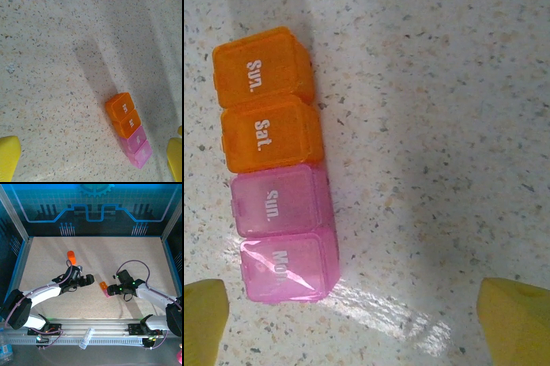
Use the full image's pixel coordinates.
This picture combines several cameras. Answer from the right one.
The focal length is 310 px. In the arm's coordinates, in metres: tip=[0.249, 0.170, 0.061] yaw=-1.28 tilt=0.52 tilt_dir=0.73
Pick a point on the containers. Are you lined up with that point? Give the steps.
Containers: at (275, 164)
Spot straight below the gripper: (378, 255)
Gap right in the image ≈ -0.040 m
Gap up in the image ≈ 0.042 m
Image right, in the arm's axes = (cos(yaw), sin(yaw)) = (cos(-1.28), sin(-1.28)) = (0.287, -0.958)
Image up, in the arm's axes = (-sin(yaw), cos(yaw)) = (0.958, 0.287)
Move = gap right * image right + gap up * image up = -0.040 * (0.287, -0.958) + 0.042 * (0.958, 0.287) = (0.029, 0.050) m
Target = tip + move = (0.249, 0.170) + (0.029, 0.050) = (0.278, 0.220) m
Length of the move = sqrt(0.029^2 + 0.050^2) = 0.058 m
Lined up (within 0.02 m)? 0.058 >= 0.02, so no
